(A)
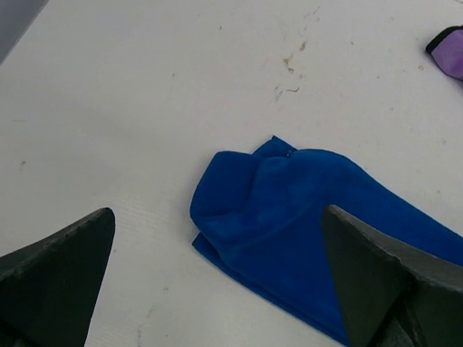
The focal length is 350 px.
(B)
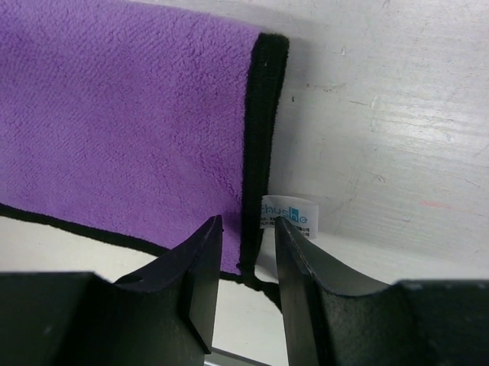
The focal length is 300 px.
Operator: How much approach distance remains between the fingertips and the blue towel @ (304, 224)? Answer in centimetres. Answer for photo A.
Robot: approx. 10.9 cm
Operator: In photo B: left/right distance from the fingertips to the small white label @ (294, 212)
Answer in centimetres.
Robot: right by 2.3 cm
